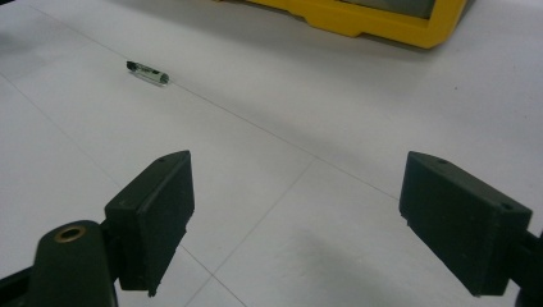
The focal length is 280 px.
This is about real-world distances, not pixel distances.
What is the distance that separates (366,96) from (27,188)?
0.252 metres

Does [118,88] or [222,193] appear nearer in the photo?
[222,193]

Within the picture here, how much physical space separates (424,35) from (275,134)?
0.148 metres

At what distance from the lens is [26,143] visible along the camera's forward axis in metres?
0.217

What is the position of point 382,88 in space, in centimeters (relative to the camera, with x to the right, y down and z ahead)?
(8.8, -5.1, 22.0)

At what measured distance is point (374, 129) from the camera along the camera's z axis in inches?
7.64

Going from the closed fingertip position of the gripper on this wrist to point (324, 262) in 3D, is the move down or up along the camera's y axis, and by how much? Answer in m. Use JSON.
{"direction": "down", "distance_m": 0.049}

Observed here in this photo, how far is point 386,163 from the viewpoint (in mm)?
176

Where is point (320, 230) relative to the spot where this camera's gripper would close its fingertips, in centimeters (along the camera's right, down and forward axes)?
(1.8, 3.6, 4.0)

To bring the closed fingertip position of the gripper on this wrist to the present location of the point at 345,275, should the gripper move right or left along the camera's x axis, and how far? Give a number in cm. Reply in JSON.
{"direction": "right", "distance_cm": 2.8}

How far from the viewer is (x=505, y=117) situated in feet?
0.625

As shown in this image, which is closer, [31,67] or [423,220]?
[423,220]

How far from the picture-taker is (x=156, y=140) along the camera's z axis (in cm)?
21.0

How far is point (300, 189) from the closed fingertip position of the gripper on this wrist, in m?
0.061

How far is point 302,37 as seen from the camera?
279 millimetres

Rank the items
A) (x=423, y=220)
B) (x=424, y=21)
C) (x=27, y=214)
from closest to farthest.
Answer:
(x=423, y=220) < (x=27, y=214) < (x=424, y=21)

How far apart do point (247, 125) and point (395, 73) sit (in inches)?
5.14

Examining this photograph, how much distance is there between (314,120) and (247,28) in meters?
0.160

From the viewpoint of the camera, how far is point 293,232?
6.04 inches

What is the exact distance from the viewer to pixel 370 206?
0.159 meters

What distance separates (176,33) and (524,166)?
1.086 feet

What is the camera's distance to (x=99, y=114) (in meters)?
0.234

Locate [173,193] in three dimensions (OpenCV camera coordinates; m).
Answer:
(-0.028, 0.012, 0.080)

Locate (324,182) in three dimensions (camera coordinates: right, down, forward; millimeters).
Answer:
(33, 18, 172)

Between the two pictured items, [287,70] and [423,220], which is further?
[287,70]

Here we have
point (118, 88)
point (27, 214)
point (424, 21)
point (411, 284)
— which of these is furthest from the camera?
point (118, 88)

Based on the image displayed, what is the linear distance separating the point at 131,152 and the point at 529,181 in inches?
10.09
